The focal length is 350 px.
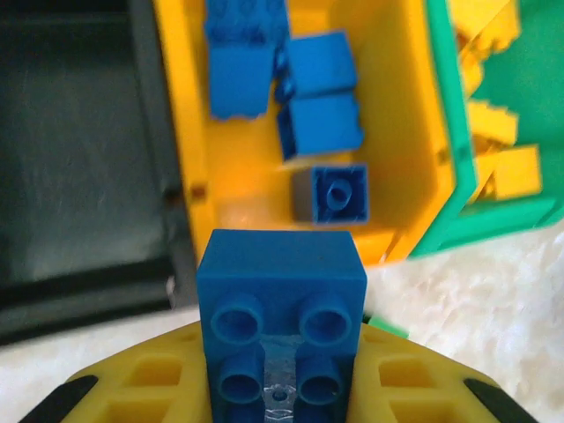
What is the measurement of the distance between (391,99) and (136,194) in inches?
5.95

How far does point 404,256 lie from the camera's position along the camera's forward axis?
20.3 cm

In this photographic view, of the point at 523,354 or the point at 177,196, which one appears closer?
the point at 177,196

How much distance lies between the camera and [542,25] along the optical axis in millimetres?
218

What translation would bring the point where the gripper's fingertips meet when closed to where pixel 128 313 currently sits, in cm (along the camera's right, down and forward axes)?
(-7.4, 1.5, 7.7)

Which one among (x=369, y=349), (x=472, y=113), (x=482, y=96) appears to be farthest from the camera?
(x=482, y=96)

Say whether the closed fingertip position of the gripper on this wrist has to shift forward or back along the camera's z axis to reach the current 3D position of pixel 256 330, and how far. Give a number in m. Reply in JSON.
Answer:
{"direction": "back", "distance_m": 0.031}

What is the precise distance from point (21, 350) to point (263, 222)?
0.499ft

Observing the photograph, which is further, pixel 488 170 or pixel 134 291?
pixel 488 170

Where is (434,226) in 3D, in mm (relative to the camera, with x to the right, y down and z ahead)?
(85, 7, 185)

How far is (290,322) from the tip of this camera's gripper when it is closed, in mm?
33

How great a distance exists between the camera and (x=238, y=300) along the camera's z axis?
0.060 metres

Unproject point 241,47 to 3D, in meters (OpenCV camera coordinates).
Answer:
(-0.017, -0.082, 0.169)

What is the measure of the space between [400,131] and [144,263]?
15.9 centimetres

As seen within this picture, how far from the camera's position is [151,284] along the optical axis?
16.4 centimetres

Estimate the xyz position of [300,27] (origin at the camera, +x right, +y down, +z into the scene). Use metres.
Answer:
(0.016, -0.121, 0.224)

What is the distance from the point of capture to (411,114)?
17.0 centimetres

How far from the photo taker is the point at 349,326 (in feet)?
0.202

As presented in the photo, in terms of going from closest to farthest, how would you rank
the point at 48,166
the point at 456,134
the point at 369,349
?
the point at 369,349 < the point at 456,134 < the point at 48,166

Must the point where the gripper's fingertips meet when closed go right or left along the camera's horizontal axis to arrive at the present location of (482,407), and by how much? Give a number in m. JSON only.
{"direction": "right", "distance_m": 0.032}

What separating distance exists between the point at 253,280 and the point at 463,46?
0.214m

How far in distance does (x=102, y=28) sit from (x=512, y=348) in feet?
1.184

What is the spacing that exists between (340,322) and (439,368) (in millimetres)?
21

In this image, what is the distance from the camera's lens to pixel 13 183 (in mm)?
186

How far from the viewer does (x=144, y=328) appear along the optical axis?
204 mm

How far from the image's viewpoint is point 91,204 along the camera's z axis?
195 mm

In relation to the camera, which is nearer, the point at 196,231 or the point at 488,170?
the point at 196,231
